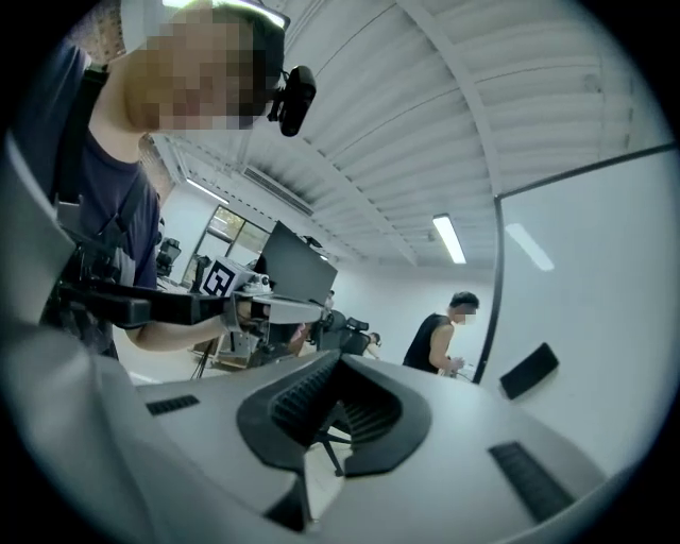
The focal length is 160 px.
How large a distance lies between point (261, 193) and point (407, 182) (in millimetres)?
2313

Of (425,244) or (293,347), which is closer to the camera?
(293,347)

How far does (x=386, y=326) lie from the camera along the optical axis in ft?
11.449

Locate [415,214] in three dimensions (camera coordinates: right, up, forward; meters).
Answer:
(1.203, 0.865, 2.268)

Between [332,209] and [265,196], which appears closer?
[265,196]

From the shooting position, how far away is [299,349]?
200.8 centimetres

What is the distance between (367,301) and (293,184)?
3220mm

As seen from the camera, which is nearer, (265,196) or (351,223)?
(265,196)

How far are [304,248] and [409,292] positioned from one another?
286.7cm

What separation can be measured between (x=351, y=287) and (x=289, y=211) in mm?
2767

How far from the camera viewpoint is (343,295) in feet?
15.538

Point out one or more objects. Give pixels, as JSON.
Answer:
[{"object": "eraser", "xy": [530, 370]}, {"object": "whiteboard", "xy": [606, 308]}]

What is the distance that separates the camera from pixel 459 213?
6.035 feet

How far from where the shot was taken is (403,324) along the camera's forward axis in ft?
10.657

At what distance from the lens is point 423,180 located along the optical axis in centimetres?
163.8

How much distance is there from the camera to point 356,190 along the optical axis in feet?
7.341

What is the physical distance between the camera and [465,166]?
3.976ft

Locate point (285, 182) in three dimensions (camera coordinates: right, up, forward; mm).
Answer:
(-963, 1582, 2597)
